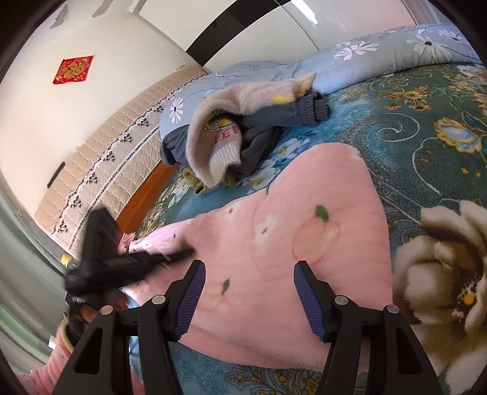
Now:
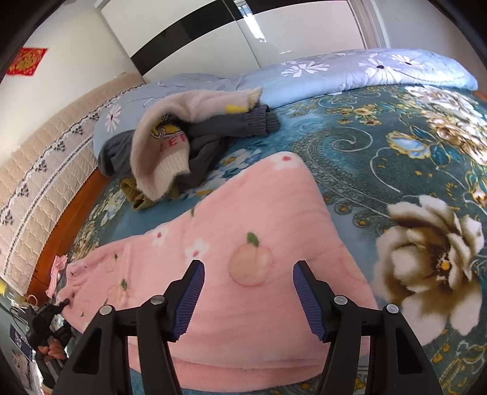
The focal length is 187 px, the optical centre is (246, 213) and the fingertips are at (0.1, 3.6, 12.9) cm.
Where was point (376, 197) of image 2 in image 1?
[411, 197]
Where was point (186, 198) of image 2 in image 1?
[241, 186]
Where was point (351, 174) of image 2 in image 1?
[390, 168]
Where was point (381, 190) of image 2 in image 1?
[418, 189]
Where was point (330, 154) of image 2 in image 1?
[373, 144]
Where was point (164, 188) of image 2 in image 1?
[219, 177]
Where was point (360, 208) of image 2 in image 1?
[390, 209]
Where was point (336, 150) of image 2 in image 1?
[379, 140]
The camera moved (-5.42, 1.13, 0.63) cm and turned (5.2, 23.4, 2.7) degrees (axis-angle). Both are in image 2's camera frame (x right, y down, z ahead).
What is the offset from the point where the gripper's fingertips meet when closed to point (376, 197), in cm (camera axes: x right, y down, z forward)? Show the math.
Match in image 1: (411, 197)
Lens distortion: too large to triangulate
Depth by eye: about 17.8 cm
Right of the camera: about 15.1 cm
Down from the camera: about -1.9 cm
Offset = (right, down, depth) - fingertips = (15.1, -1.9, 17.8) - (0.1, 3.6, 12.9) = (15.0, -5.5, 4.9) cm
Would the fingertips close on that exact spot? no
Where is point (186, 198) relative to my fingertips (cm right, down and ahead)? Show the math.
Match in image 1: (241, 186)
Lens distortion: too large to triangulate
Depth by eye: about 36.1 cm
Right of the camera: about -11.9 cm
Down from the camera: about -2.9 cm
Offset = (right, down, depth) - fingertips = (-11.9, -2.9, 36.1) - (0.1, 3.6, 12.9) = (-12.0, -6.5, 23.2) cm
Would the fingertips close on that exact spot? no
